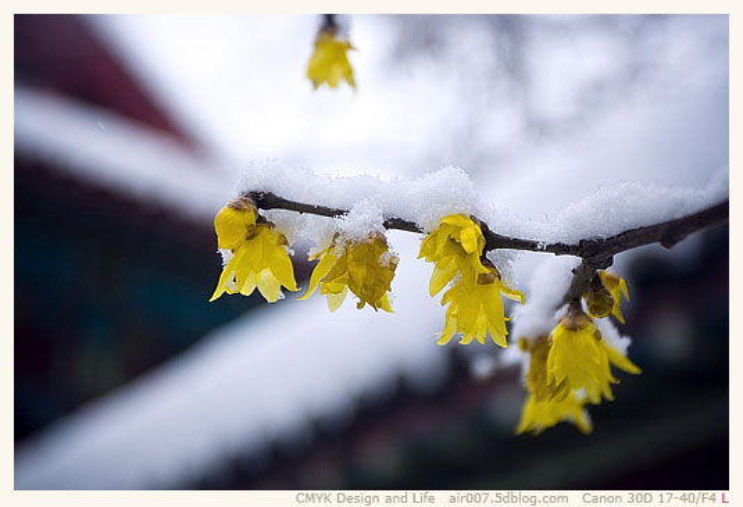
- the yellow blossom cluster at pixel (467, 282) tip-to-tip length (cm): 4
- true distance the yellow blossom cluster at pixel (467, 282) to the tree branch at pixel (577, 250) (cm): 4
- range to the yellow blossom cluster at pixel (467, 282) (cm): 27
